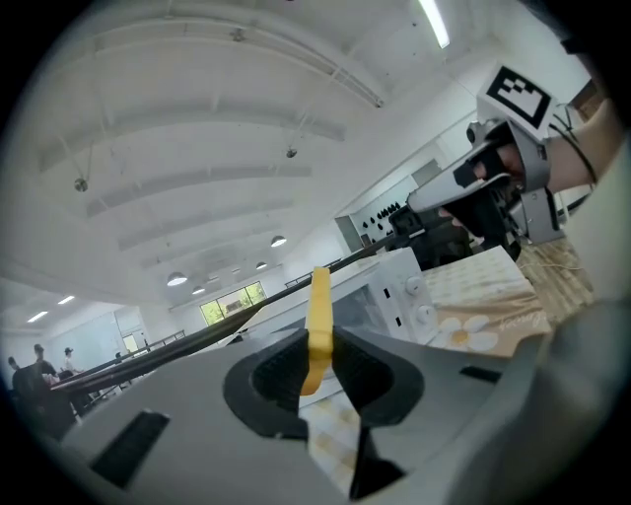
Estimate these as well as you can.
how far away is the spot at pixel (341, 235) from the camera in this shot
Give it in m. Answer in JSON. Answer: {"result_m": 4.99}
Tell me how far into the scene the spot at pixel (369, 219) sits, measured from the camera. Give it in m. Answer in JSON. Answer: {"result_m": 5.52}
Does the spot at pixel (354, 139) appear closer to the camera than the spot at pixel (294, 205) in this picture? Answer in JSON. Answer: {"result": true}
